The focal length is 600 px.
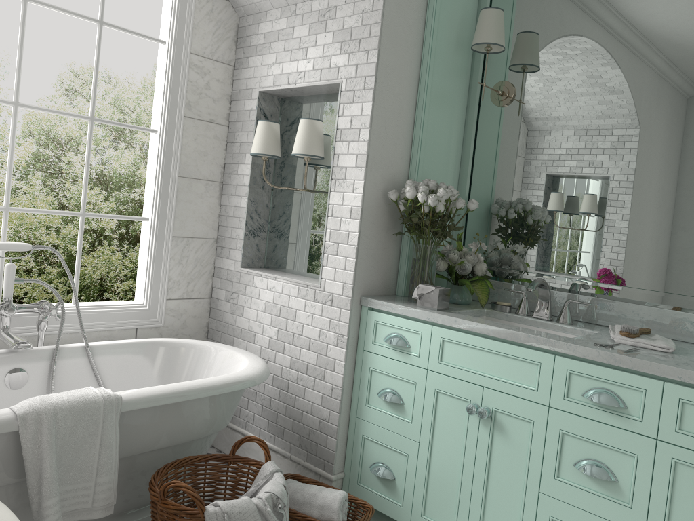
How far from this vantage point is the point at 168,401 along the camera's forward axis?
2.46 meters

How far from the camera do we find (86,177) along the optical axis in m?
3.26

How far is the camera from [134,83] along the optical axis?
869 centimetres

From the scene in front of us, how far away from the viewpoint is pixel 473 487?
2.64 meters

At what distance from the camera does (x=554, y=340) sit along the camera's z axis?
242cm

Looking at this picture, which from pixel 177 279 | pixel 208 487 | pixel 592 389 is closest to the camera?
pixel 592 389

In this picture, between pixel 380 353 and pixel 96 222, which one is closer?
pixel 380 353

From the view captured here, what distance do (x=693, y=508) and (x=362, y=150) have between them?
2035mm

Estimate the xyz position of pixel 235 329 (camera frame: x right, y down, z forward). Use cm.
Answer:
(-69, 58, 371)

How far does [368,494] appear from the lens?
3037mm

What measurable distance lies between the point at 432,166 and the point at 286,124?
0.99 metres

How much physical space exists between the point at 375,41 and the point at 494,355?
64.8 inches

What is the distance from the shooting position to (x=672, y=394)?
6.98 ft

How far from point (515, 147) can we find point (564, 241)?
600mm

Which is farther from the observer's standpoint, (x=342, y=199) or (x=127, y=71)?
(x=127, y=71)

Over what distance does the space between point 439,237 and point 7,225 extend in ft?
7.15

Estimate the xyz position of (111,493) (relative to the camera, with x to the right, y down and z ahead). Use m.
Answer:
(-0.88, 0.97, 2.26)

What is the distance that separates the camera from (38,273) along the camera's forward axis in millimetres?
7977

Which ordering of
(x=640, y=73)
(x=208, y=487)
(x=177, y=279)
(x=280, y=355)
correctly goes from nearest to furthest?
(x=208, y=487) → (x=640, y=73) → (x=280, y=355) → (x=177, y=279)

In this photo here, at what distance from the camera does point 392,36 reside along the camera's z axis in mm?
3108

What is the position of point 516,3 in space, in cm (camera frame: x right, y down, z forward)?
(96, -132, 341)

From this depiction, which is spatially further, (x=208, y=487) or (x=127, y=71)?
(x=127, y=71)

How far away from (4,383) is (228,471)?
113 centimetres
